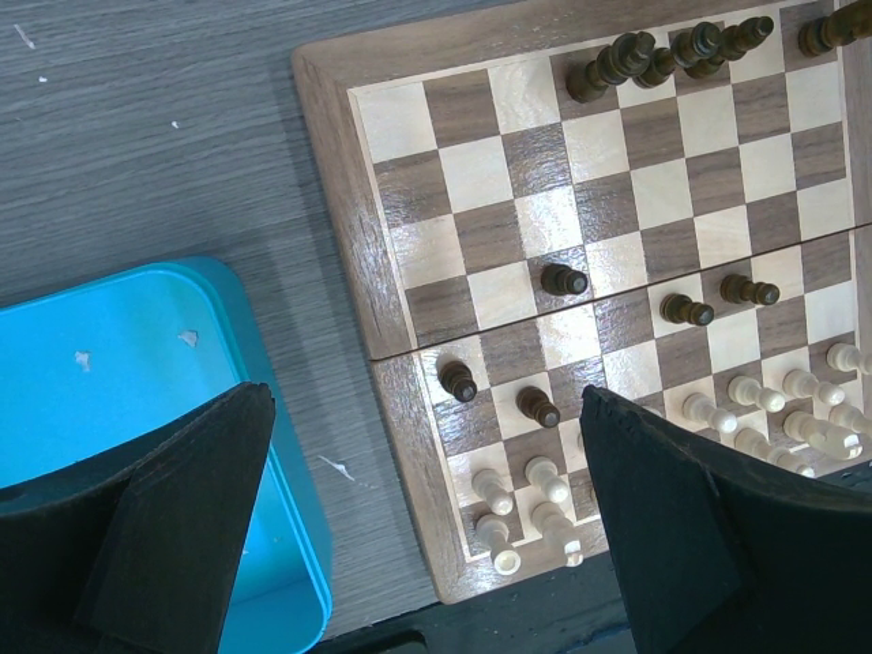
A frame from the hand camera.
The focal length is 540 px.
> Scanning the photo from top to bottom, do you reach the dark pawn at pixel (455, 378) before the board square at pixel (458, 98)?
no
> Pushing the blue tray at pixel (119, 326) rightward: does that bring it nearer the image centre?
yes
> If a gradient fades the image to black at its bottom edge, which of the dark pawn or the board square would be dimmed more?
the dark pawn
